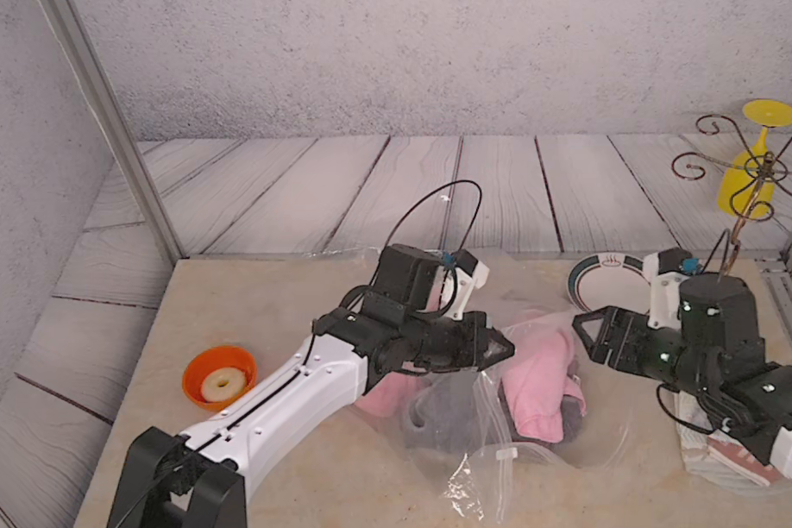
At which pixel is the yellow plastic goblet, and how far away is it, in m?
(749, 187), 0.899 m
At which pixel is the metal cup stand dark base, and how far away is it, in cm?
(767, 170), 90.3 cm
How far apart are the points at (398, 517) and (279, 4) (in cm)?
74.0
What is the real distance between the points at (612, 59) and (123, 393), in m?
0.929
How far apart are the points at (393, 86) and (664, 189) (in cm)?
51.6
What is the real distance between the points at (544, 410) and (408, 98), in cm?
53.1
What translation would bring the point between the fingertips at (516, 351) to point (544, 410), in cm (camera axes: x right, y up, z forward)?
4.3, -8.2, 4.5
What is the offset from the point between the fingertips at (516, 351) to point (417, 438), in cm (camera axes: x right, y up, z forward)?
-12.8, -11.9, 4.2
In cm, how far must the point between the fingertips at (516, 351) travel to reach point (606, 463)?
23.1
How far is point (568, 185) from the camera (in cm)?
115.8
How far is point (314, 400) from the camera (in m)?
0.562
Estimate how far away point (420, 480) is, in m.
0.833
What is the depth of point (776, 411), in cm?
54.9
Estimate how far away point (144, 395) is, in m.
1.049
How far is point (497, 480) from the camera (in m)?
0.812
